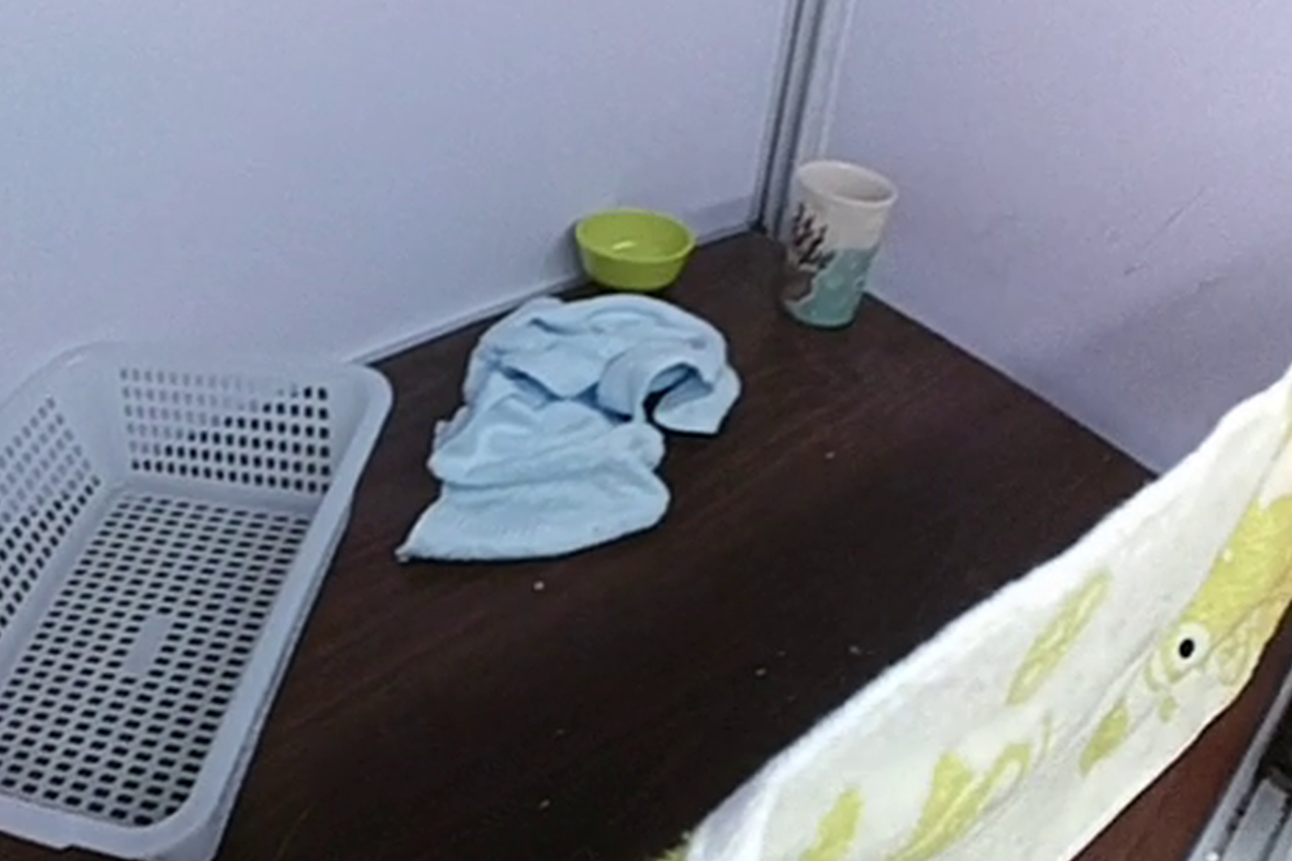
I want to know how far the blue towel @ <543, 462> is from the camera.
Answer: approx. 0.632 m
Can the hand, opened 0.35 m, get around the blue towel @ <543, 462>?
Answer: yes
